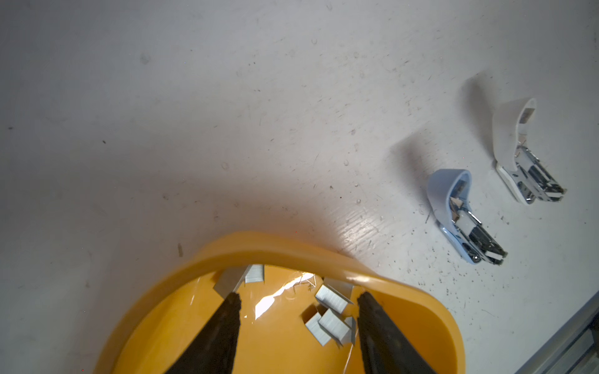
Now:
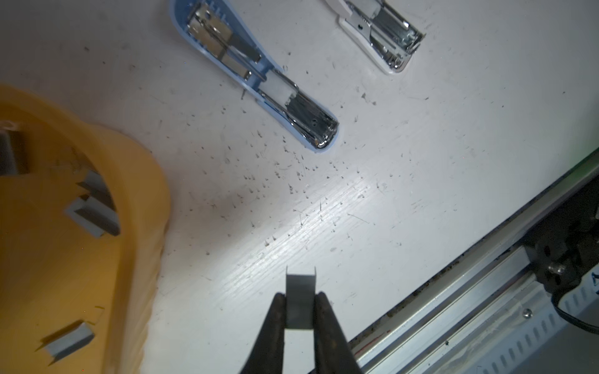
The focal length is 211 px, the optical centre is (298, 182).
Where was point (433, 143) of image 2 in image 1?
[541, 251]
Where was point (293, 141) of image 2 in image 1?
[454, 253]
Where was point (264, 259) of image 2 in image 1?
hidden
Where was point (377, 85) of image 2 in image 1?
[511, 209]
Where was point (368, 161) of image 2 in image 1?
[499, 267]
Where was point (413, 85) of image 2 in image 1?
[533, 209]
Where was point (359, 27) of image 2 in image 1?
[514, 175]
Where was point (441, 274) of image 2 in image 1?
[535, 354]
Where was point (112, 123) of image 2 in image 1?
[337, 244]
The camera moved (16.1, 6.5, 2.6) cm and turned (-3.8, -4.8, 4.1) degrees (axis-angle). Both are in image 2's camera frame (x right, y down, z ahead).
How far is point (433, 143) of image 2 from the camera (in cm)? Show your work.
Same point in image 1: (541, 251)
Lens distortion: small
Without the rotation = (541, 251) rotated by (3.8, 4.8, -4.1) degrees = (586, 223)
Parallax in x = 586 - 433 = 153 px
Pixels from centre = 586 - 298 = 288 px
Depth = (focal length × move right - pixels from centre × move ahead) / parallax = (211 × 16.1 - 288 × 2.6) / 153 = (3397.1 - 748.8) / 153 = 2648.3 / 153 = 17.3 cm
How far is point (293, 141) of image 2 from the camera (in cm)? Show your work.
Same point in image 1: (454, 253)
Lens distortion: small
Without the rotation = (454, 253) rotated by (3.8, 4.8, -4.1) degrees = (484, 230)
Parallax in x = 484 - 293 = 191 px
Pixels from centre = 484 - 298 = 186 px
Depth = (focal length × move right - pixels from centre × move ahead) / parallax = (211 × 16.1 - 186 × 2.6) / 191 = (3397.1 - 483.6) / 191 = 2913.5 / 191 = 15.3 cm
